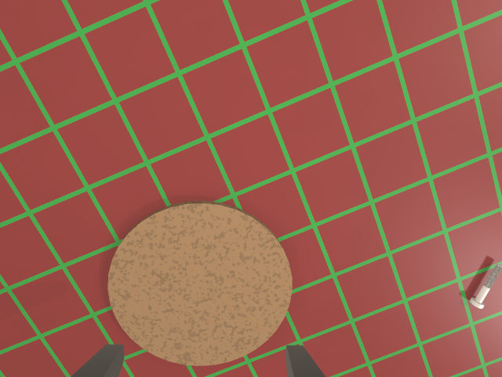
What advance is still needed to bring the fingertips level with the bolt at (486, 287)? 9.4 cm
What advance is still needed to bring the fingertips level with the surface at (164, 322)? 8.9 cm
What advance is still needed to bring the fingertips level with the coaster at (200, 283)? 8.9 cm
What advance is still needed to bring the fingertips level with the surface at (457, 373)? 10.2 cm
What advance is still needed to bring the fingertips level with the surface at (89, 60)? 8.7 cm
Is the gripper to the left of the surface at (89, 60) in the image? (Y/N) N
